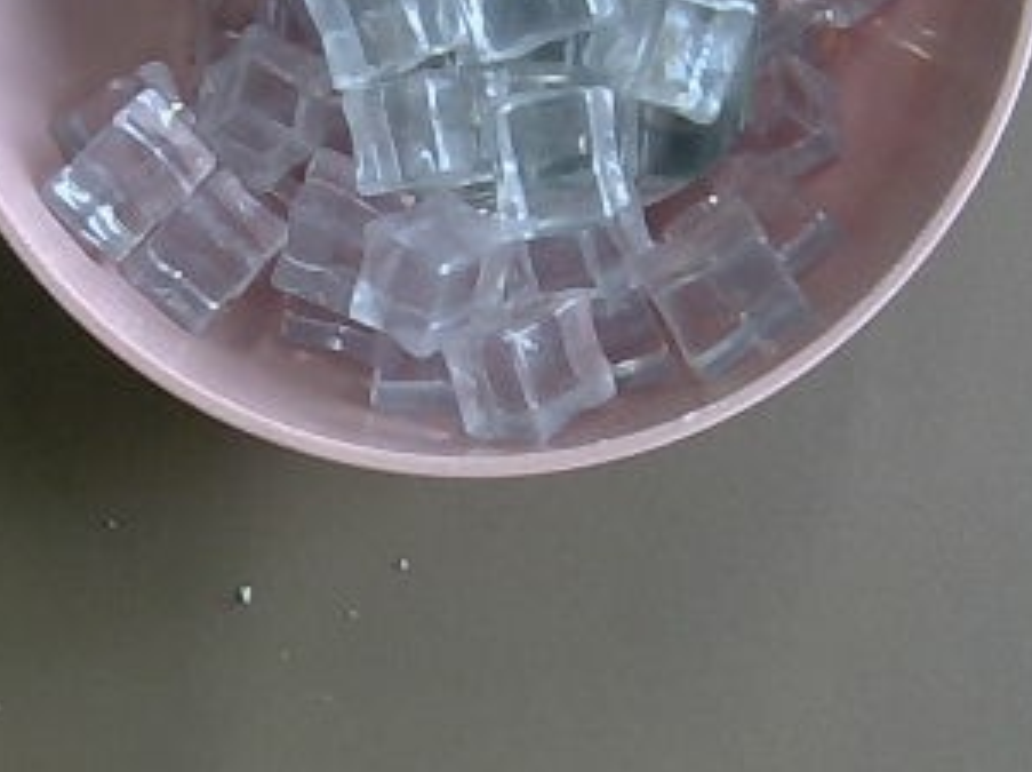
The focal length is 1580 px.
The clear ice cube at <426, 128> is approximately 2.4 cm in width.
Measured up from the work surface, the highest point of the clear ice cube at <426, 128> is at 8.7 cm.
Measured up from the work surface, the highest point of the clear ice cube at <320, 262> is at 6.6 cm.
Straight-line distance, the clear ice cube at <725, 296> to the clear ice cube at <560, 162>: 3.9 cm.
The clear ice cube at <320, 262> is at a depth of 31.5 cm.
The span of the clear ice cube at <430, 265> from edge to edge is 2.6 cm.
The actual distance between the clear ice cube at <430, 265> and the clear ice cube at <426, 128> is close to 2.5 cm.
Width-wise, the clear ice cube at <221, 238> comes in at 2.0 cm.
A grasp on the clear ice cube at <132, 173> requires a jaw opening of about 2.0 cm.
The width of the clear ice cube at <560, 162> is 2.2 cm.
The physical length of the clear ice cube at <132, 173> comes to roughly 3.2 cm.
